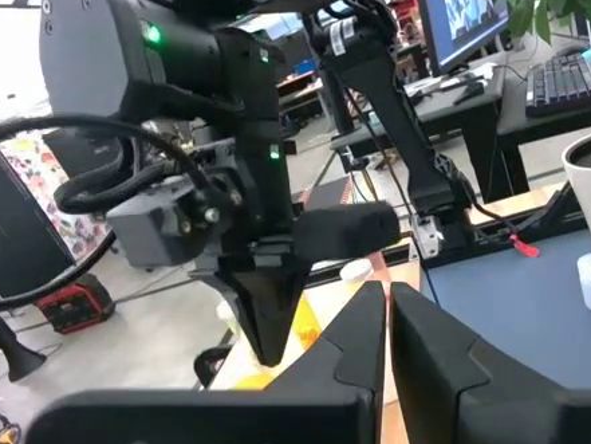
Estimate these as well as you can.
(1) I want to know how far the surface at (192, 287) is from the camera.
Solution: 354 cm
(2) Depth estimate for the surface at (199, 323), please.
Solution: 289 cm
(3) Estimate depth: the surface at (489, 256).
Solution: 64 cm
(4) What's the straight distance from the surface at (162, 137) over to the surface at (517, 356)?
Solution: 43 cm
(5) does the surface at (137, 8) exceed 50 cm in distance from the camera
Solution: No
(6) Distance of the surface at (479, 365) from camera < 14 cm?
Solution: Yes
